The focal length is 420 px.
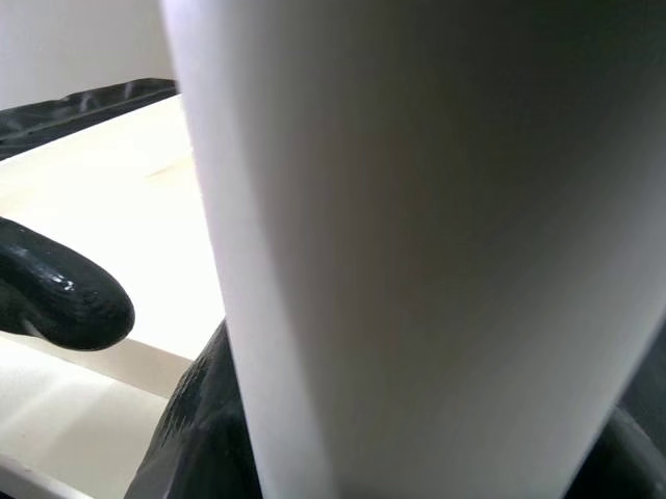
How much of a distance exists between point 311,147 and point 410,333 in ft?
0.078

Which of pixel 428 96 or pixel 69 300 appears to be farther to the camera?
pixel 69 300

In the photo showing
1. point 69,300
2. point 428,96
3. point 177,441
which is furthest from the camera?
point 69,300

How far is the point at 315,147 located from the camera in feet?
0.131

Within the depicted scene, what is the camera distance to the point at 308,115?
3.9 centimetres

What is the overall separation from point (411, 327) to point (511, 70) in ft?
0.092

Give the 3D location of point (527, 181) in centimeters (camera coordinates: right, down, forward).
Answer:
(1.8, -0.6, 4.0)

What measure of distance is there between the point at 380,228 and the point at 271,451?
0.039 m

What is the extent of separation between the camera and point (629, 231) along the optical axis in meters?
0.043

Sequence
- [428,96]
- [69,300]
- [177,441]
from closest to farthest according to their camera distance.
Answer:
[428,96]
[177,441]
[69,300]

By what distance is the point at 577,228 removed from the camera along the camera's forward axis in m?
0.043

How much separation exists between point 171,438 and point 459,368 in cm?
4.0

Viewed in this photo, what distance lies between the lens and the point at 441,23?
34 mm

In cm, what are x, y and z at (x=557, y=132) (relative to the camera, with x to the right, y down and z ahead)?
(2.0, -1.0, 3.8)

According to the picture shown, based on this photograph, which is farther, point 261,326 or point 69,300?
point 69,300

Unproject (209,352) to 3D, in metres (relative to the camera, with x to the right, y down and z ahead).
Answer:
(-0.019, 0.017, 0.065)

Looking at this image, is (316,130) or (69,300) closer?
(316,130)

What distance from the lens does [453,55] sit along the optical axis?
3.5 cm

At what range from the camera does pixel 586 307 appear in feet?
0.155

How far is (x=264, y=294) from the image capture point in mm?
50

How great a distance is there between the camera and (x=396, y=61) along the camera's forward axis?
0.036 m

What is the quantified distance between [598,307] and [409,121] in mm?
31

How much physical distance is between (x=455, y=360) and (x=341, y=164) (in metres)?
0.027
